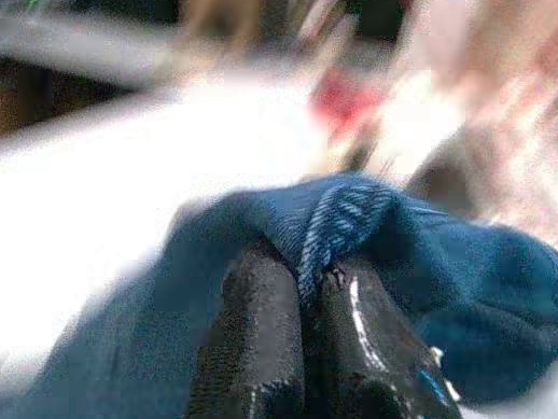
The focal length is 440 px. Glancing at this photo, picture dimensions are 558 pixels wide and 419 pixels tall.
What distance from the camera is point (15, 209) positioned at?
1.407ft

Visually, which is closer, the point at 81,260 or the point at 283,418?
the point at 283,418

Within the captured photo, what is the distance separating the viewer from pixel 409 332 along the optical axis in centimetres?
6.8

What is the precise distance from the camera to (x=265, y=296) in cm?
6.9

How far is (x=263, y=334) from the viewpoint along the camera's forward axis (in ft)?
0.207

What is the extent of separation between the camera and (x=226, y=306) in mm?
70

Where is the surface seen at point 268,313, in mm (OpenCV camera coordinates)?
(-2, 16, 66)

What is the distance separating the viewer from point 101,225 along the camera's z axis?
1.398ft

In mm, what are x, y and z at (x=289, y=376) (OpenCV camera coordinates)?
(1, 23, 59)

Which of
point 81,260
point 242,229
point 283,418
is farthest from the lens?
point 81,260

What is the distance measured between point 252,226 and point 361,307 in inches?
1.25

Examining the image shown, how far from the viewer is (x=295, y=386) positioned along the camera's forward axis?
5.9 centimetres

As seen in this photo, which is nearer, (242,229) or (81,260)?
(242,229)

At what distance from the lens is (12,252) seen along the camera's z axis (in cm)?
37.1

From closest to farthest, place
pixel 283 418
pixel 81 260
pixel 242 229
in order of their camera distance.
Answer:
pixel 283 418, pixel 242 229, pixel 81 260

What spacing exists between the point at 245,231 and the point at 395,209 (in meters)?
0.032

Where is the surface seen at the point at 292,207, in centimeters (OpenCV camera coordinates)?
(0.3, 0.0, 8.5)

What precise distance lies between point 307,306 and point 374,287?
1.2cm

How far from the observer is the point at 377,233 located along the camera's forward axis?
90 millimetres

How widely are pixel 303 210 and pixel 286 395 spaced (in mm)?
35

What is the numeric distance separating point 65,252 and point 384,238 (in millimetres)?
361

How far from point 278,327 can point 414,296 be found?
4.6cm
